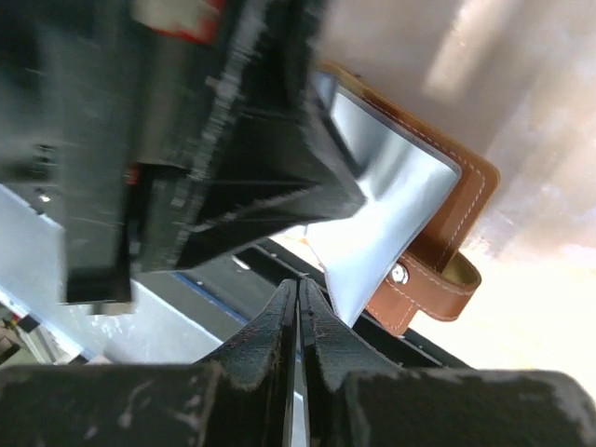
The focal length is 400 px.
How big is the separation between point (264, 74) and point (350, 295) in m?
0.120

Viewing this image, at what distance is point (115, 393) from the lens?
0.032 meters

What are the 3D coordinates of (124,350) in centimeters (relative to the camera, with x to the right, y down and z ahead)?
(-23.1, 16.9, 53.7)

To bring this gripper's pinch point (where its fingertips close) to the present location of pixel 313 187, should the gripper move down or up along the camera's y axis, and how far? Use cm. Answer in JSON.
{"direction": "up", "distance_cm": 3.2}

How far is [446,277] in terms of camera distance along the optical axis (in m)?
0.147

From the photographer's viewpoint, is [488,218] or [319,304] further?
[488,218]

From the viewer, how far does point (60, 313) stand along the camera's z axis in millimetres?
587

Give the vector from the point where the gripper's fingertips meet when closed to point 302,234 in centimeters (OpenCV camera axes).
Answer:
(0.2, -1.6, 7.6)

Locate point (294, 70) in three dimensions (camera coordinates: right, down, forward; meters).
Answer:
(-0.001, -0.026, 0.068)

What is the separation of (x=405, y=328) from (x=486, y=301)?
0.044m

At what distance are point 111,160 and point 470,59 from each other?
4.67 inches

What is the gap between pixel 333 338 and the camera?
0.087 m

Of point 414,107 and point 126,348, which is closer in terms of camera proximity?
point 414,107

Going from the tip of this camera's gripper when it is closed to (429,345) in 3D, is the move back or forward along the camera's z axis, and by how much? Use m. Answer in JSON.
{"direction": "forward", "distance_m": 0.083}

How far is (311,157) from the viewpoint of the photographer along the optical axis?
0.106 metres

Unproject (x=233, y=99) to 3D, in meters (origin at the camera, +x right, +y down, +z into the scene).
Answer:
(-0.010, -0.020, 0.064)

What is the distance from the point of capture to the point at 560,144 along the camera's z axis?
133mm

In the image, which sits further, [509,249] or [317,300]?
[509,249]

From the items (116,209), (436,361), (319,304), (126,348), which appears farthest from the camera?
(126,348)

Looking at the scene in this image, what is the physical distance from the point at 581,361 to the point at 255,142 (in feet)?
0.618

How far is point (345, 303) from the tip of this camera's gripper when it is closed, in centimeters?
3.7

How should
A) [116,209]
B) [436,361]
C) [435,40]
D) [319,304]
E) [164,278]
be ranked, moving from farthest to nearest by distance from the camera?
[164,278] → [436,361] → [435,40] → [319,304] → [116,209]

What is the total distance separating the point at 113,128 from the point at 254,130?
0.035 meters

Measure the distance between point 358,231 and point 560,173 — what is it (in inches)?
2.99

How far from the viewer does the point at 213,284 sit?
0.314m

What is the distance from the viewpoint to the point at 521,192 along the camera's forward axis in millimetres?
149

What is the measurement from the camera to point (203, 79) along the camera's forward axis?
6.2cm
